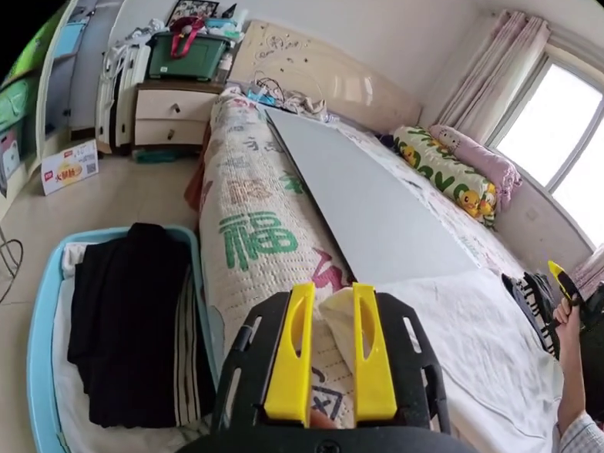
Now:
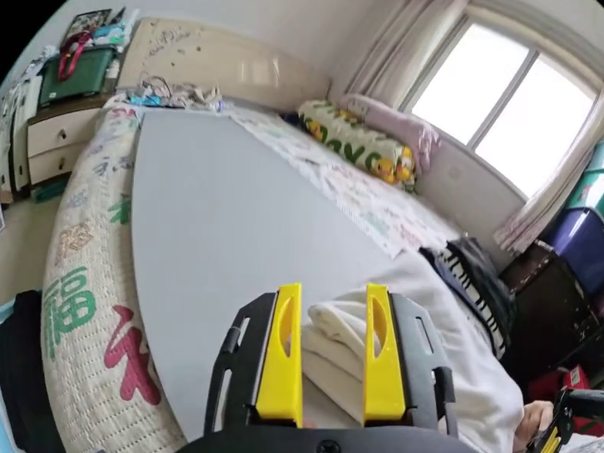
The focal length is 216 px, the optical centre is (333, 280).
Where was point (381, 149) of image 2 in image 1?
[469, 181]
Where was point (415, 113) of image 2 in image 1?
[501, 151]
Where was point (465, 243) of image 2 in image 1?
[538, 279]
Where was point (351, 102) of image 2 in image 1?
[443, 132]
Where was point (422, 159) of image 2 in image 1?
[504, 197]
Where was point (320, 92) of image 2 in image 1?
[412, 118]
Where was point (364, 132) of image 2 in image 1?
[454, 163]
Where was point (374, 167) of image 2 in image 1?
[461, 198]
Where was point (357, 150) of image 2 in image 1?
[447, 180]
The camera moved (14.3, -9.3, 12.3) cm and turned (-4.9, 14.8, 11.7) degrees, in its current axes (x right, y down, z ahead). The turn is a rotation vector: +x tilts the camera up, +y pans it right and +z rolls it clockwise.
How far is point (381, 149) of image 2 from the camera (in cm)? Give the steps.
Same point in image 1: (469, 181)
Lens distortion: too large to triangulate
Depth by eye ≈ 139.9 cm
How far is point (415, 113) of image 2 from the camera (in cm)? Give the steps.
Same point in image 1: (501, 151)
Lens distortion: too large to triangulate
Depth by eye ≈ 193.4 cm
